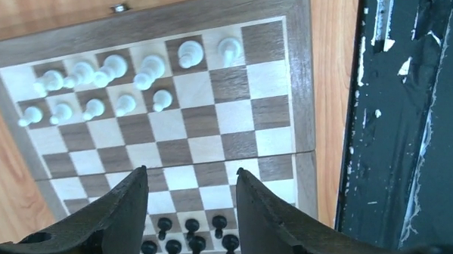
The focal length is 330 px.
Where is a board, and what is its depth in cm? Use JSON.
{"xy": [234, 124], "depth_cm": 29.0}
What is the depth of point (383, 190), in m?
0.335
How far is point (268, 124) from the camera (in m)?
0.286
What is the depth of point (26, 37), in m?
0.275
